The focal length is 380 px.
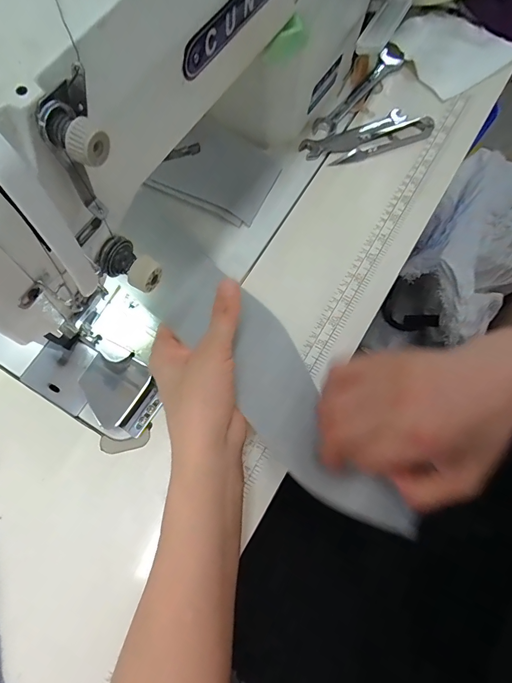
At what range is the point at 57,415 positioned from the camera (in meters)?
0.30

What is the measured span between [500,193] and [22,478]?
1125 millimetres

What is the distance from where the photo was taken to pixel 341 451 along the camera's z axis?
0.25 meters

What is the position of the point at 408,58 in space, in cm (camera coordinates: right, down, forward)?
(16.1, -30.1, 44.3)

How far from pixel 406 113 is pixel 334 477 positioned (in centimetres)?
38.1

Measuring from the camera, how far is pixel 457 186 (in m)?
0.99

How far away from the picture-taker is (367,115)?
42.9 centimetres

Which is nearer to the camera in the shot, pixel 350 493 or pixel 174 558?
pixel 174 558

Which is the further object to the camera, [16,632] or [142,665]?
[16,632]

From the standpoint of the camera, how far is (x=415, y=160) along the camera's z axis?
42.2 cm

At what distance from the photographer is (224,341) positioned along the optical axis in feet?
0.83

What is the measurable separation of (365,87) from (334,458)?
1.326ft

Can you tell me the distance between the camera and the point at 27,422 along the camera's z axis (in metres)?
0.30

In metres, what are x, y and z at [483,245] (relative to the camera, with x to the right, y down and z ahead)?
(0.523, -0.215, 0.942)

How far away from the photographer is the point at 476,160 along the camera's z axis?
99.3 centimetres

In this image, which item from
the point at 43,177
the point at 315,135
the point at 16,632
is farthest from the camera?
the point at 315,135

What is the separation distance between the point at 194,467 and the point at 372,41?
1.290 feet

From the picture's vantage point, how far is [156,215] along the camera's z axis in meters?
0.36

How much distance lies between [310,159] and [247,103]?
92 millimetres

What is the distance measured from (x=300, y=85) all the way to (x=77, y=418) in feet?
1.17

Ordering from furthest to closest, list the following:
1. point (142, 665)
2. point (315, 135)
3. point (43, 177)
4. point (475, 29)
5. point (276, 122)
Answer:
point (475, 29), point (315, 135), point (276, 122), point (142, 665), point (43, 177)

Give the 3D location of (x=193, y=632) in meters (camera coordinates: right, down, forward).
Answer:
(-0.035, 0.164, 0.197)

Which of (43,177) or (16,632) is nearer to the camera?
(43,177)
